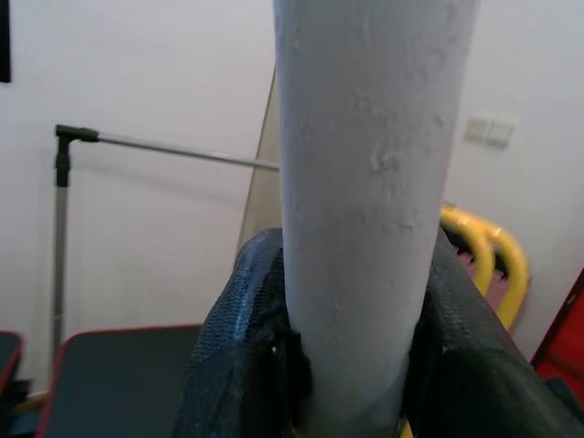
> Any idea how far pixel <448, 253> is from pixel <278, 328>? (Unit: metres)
~0.036 metres
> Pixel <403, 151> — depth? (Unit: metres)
I'd estimate 0.059 metres.
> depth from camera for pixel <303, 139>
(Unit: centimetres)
Estimated at 6.2 centimetres.
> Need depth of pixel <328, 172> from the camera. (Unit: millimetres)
It's roughly 62 millimetres from the lens.
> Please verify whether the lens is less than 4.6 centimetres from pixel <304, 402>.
no
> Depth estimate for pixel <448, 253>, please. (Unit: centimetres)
Roughly 7.2 centimetres from the viewpoint.
